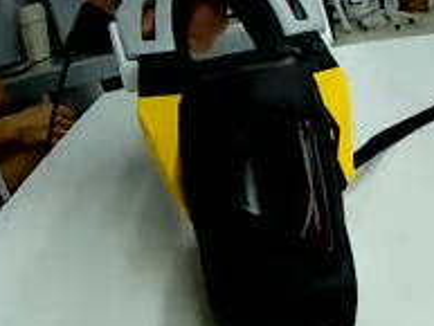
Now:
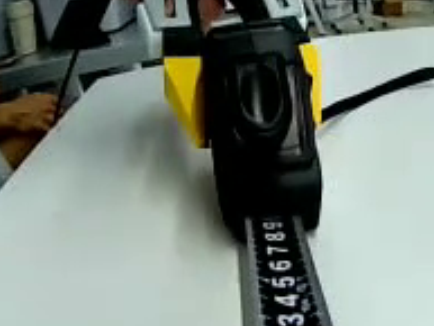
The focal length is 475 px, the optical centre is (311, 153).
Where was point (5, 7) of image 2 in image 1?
[16, 12]
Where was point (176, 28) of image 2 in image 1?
[156, 55]
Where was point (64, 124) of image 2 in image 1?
[53, 156]
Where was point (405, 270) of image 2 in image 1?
out of view
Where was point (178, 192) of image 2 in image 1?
[170, 262]
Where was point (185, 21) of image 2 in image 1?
[168, 45]
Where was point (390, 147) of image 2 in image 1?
out of view
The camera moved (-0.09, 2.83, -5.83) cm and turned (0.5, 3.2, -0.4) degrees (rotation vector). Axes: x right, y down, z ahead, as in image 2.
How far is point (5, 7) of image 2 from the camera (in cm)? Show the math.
In image 1: (16, 12)
Lens distortion: too large to triangulate
Depth ≈ 111.3 cm
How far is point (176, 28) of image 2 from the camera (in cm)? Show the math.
In image 1: (156, 55)
Lens distortion: too large to triangulate
Depth ≈ 24.5 cm
